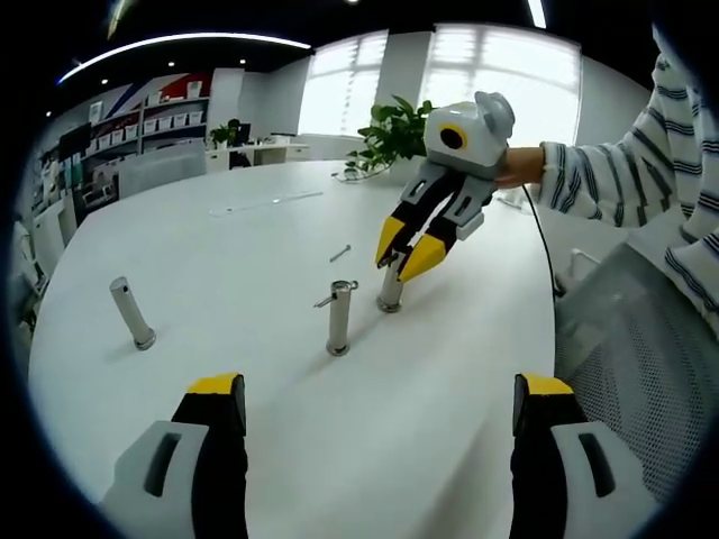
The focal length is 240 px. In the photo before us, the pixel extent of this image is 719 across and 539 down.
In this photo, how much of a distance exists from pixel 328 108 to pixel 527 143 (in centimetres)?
280.2

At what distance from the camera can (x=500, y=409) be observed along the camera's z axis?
5.95 inches

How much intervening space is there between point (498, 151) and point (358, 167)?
24.31 inches

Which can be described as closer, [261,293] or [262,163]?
[261,293]

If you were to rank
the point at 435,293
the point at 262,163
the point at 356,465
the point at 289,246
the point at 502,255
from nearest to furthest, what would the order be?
1. the point at 356,465
2. the point at 435,293
3. the point at 289,246
4. the point at 502,255
5. the point at 262,163

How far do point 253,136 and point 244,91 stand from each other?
3.605 ft

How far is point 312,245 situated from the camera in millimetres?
334

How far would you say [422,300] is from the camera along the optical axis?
26.3 centimetres

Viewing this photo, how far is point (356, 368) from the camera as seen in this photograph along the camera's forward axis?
0.572 feet

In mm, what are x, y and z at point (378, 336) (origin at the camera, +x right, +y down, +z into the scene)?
(3, 54, 207)

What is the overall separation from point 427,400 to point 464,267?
9.51 inches

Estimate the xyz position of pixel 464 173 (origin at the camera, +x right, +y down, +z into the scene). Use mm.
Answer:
(91, -103, 213)

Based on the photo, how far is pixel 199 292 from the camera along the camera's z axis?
206 millimetres

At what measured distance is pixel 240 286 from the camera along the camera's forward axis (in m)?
0.230

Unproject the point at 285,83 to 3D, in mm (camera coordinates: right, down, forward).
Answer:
(-1667, -3606, 3164)

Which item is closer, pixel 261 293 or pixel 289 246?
pixel 261 293

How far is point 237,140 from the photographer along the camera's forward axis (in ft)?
8.280

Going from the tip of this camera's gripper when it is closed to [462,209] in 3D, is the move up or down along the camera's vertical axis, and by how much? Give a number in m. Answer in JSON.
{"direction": "up", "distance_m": 0.120}

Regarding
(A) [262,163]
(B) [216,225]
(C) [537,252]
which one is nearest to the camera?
(B) [216,225]

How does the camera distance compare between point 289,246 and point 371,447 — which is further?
point 289,246

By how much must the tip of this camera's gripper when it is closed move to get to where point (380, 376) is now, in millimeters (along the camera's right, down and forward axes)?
(1, 19, 56)

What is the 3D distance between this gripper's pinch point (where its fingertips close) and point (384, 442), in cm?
5.0

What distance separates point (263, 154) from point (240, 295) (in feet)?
12.097

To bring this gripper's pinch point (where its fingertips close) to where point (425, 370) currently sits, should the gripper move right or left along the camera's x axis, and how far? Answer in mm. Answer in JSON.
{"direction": "right", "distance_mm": 38}

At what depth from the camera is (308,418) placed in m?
0.132

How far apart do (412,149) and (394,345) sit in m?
0.753

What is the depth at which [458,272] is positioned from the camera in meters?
0.334
